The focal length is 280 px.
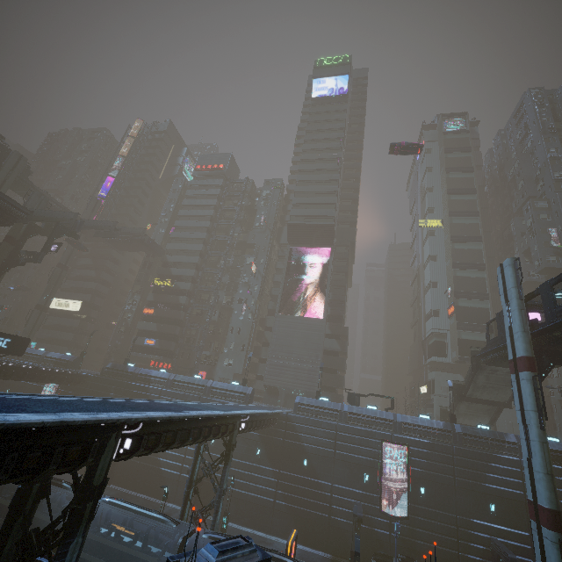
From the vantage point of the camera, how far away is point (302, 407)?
114 ft

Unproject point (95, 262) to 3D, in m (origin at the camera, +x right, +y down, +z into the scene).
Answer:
(-44.74, -4.34, 67.69)

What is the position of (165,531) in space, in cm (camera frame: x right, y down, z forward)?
(-1109, 2408, 2698)

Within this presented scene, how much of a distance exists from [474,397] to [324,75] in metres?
72.9

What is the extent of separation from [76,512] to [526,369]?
26.4m

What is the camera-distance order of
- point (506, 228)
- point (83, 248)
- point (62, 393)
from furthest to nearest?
point (506, 228)
point (83, 248)
point (62, 393)

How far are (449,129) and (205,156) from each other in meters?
59.7

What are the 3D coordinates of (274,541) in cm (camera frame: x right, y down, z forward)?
(-68, 2673, 2884)

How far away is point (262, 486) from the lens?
32.0 metres

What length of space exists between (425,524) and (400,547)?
3252 mm

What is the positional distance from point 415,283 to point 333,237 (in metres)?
32.9

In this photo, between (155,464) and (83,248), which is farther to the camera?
(83,248)

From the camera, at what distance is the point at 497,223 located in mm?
75875

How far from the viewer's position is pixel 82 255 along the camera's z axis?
70.1 meters

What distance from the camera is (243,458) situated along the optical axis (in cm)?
3350

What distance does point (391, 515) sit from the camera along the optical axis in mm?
27391

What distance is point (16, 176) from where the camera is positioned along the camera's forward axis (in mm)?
49375

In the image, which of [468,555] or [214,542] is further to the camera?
[468,555]

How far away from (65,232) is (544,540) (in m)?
58.2

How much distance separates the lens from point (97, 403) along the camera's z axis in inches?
468

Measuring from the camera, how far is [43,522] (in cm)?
2117

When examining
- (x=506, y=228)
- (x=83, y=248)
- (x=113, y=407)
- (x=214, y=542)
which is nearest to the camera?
(x=214, y=542)

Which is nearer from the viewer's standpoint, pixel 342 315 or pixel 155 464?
pixel 155 464
